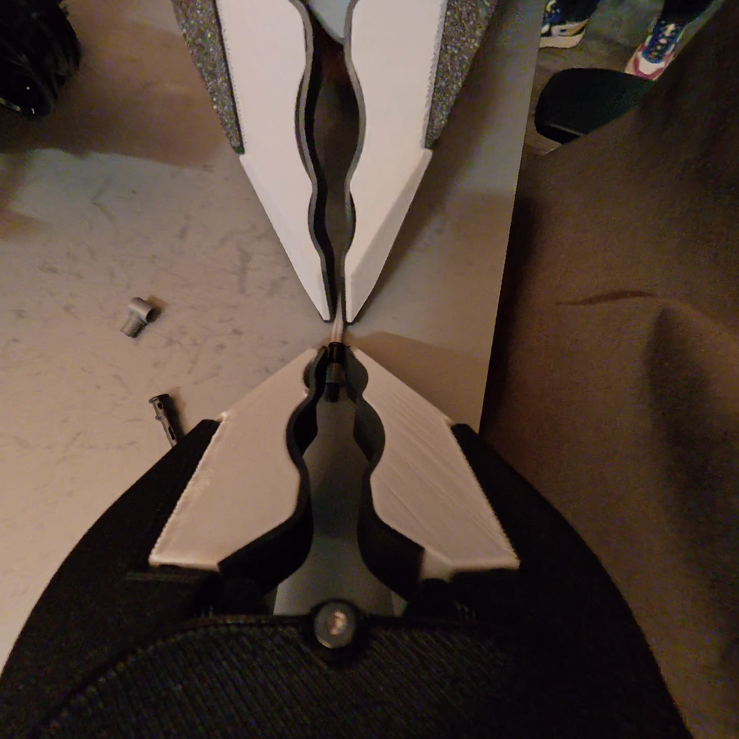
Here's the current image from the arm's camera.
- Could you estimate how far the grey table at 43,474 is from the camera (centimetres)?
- The depth is 12.1 centimetres.
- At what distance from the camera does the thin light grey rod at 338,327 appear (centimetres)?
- Looks like 15.7 centimetres.
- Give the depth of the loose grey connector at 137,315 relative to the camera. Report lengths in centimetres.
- About 13.8 centimetres from the camera.
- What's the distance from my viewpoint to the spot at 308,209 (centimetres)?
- 12.8 centimetres from the camera.
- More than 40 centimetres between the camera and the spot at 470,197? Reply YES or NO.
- NO
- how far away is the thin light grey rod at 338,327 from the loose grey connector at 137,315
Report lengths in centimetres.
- I get 7.9 centimetres.
